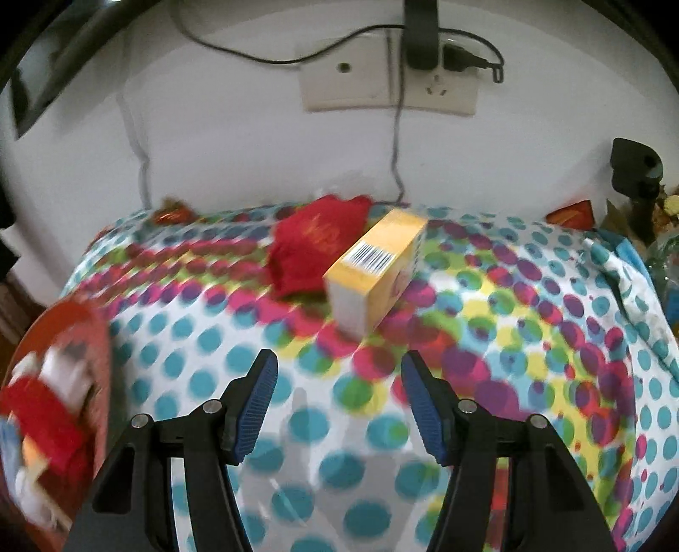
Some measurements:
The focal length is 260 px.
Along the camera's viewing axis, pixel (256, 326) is 0.190 m out.
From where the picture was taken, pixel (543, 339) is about 0.154 m away.
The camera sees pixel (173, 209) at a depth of 0.316 m.
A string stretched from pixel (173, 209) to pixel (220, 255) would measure 0.155 m.
